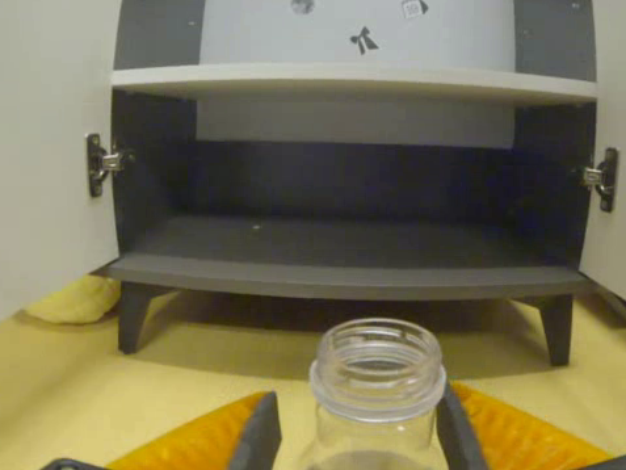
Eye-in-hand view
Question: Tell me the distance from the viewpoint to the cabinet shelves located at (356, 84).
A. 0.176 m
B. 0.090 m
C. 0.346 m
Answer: C.

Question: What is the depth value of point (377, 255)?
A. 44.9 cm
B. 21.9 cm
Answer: A.

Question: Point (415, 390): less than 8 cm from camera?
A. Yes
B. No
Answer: B.

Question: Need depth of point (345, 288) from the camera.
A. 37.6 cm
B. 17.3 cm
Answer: A.

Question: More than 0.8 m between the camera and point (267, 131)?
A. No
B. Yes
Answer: A.

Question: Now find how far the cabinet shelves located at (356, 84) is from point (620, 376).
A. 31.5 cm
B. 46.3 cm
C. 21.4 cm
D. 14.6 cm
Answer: B.

